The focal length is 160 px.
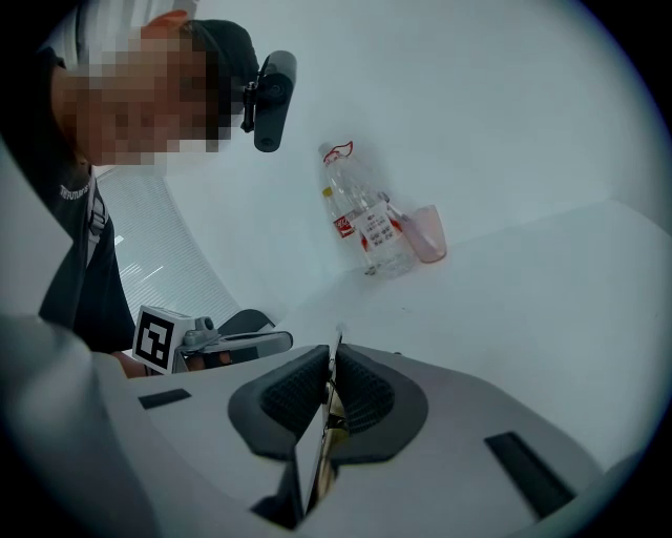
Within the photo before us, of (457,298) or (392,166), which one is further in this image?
(392,166)

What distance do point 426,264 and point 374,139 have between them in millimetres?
279

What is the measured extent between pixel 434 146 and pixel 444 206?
115 millimetres

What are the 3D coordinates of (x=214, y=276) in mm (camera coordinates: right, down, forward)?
(-859, 69, 978)

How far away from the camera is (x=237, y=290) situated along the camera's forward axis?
1.068 metres

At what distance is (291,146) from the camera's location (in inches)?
15.36

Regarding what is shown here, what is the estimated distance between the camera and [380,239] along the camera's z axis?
0.325 metres

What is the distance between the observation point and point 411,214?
298 millimetres

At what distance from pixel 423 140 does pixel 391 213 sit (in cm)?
15.6

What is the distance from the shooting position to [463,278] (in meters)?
0.201

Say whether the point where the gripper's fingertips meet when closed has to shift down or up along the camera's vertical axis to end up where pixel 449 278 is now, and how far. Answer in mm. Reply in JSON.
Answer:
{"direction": "up", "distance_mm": 34}

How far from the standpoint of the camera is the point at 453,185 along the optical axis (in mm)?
235

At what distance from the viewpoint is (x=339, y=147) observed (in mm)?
320

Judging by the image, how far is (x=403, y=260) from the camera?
326 mm

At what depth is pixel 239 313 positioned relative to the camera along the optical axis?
106.9 cm

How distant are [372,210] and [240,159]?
2.107 feet

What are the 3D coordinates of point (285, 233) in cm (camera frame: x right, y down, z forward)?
(-20.3, -13.6, 62.2)

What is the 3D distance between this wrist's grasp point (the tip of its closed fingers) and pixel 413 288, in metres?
0.217

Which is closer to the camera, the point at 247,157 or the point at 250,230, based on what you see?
the point at 247,157

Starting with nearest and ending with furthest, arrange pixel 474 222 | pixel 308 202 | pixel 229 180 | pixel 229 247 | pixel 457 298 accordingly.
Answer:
pixel 457 298, pixel 474 222, pixel 308 202, pixel 229 180, pixel 229 247

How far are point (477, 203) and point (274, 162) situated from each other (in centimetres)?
57.1

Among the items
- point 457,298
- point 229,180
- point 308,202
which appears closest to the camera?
point 457,298

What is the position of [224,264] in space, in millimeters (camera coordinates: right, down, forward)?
(-804, -21, 1018)

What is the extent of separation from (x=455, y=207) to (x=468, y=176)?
65mm

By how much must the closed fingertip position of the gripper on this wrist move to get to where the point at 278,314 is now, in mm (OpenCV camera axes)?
(-366, 262, 893)

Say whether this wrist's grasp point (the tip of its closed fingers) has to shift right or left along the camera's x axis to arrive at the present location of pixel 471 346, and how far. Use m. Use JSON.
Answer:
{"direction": "right", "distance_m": 0.151}

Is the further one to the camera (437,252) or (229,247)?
(229,247)
